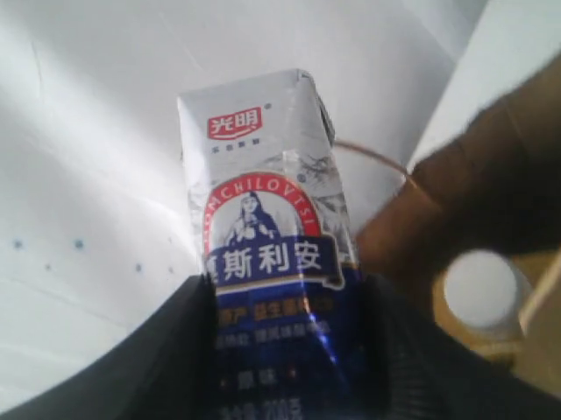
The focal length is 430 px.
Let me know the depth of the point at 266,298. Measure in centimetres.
I'd say 10.4 centimetres.

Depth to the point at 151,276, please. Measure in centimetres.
Around 57.0 centimetres.

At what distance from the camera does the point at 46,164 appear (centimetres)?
The depth is 46.2 centimetres.

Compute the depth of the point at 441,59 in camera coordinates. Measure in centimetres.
Its depth is about 79.3 centimetres.

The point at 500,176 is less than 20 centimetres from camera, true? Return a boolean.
false

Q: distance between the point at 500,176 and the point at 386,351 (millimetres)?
Around 272 millimetres.

